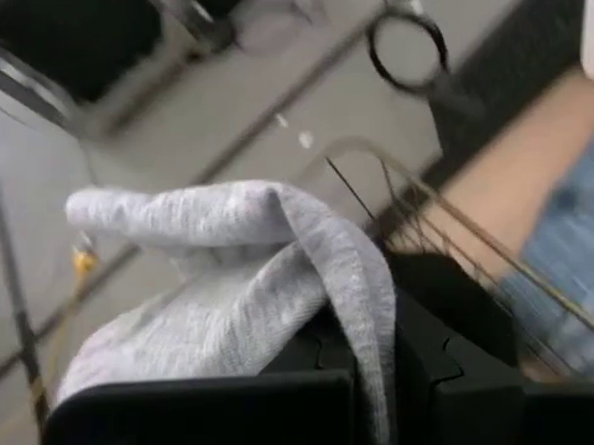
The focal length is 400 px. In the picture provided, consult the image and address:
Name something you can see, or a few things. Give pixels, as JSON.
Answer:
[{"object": "grey cloth", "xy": [225, 284]}]

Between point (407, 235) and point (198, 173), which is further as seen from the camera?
point (198, 173)

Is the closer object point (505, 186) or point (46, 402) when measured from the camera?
point (505, 186)

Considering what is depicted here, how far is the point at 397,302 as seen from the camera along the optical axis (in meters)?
0.089

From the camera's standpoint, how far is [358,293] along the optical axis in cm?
8.3

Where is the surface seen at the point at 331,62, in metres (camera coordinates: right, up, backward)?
(0.154, 0.712, -1.778)

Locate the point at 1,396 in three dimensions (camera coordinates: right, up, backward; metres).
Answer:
(-1.193, -0.706, -1.700)

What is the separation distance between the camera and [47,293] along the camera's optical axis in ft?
6.046

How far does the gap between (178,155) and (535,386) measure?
202.1 centimetres

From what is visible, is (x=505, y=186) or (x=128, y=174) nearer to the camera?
(x=505, y=186)

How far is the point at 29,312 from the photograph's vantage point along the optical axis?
72.67 inches

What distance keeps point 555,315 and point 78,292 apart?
1893mm

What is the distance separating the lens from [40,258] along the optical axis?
197.6 centimetres

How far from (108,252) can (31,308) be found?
447mm

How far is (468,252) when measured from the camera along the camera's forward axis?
0.314m

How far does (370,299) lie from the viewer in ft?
0.278

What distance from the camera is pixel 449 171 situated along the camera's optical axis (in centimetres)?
34.2

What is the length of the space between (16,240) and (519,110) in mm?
2416
